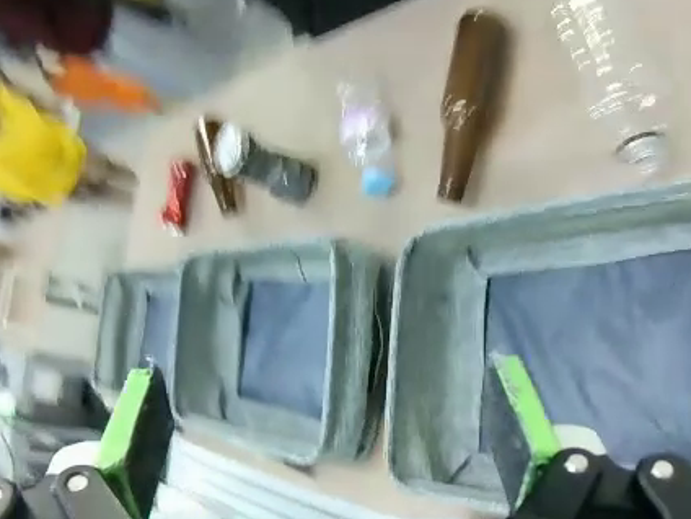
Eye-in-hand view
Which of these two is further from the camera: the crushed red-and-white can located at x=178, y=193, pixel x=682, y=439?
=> The crushed red-and-white can located at x=178, y=193
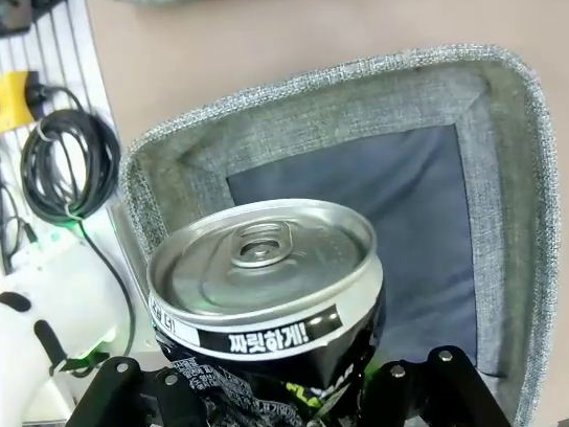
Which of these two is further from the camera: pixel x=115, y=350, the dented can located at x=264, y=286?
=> Pixel x=115, y=350
